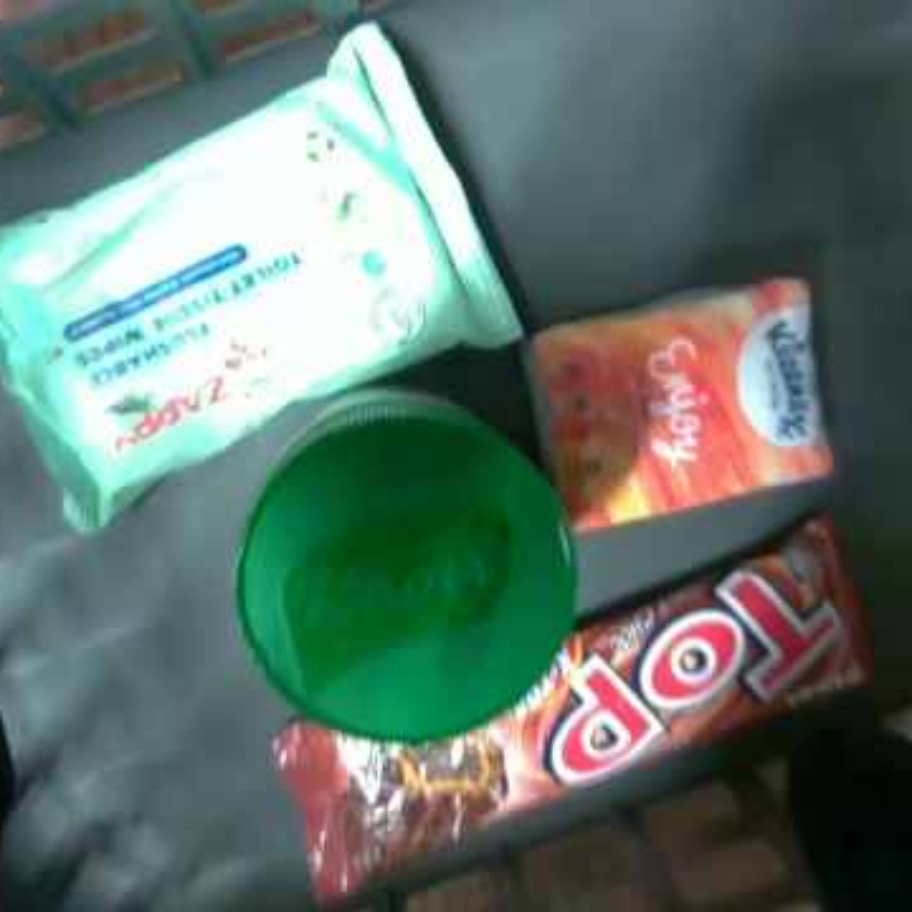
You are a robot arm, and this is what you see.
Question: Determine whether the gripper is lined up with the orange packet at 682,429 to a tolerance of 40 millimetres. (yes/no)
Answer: no

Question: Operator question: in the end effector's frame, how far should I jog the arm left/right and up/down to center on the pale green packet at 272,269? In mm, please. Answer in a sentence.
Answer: To line the gripper up with the pale green packet at 272,269 in its own frame, it should move 30 millimetres left and 24 millimetres up.

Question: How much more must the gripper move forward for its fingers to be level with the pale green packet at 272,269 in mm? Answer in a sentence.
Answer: The along-axis distance from the fingertips to the pale green packet at 272,269 works out to 133 millimetres.

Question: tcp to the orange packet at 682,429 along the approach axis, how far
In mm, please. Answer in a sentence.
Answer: Looking down the gripper's axis, the fingertips are behind the orange packet at 682,429 by 122 millimetres.

